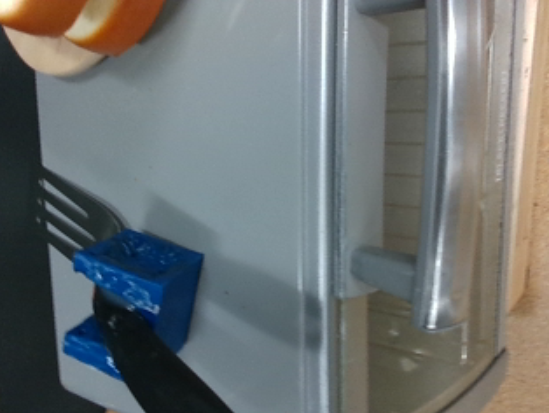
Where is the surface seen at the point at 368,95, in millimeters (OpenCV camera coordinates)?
(36, -43, 207)

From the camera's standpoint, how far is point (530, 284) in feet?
1.309

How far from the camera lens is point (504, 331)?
34.4 cm

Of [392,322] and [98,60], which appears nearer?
[98,60]

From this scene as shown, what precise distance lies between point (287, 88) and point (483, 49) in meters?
0.073

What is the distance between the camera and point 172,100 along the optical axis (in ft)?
0.790

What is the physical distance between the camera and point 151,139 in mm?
252

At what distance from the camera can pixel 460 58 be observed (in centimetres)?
16.3

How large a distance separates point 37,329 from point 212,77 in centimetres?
44.9

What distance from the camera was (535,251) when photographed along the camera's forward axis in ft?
1.292

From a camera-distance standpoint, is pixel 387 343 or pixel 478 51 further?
pixel 387 343

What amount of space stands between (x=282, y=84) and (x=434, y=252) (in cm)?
8.7

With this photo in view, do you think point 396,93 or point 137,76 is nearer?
point 137,76

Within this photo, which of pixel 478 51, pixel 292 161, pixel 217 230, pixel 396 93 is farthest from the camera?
pixel 396 93

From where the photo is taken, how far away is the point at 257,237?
0.226 meters

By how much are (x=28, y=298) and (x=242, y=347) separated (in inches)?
15.07

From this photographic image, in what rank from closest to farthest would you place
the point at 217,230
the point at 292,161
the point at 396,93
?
the point at 292,161 → the point at 217,230 → the point at 396,93

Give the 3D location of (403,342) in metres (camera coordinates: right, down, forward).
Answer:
(0.077, 0.081, 0.321)

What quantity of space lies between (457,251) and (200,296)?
124 millimetres

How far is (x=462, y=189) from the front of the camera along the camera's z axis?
17.1 centimetres

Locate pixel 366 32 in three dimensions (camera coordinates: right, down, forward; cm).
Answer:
(3.4, -6.5, 20.1)

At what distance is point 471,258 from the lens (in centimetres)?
17.9

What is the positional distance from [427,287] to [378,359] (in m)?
0.149
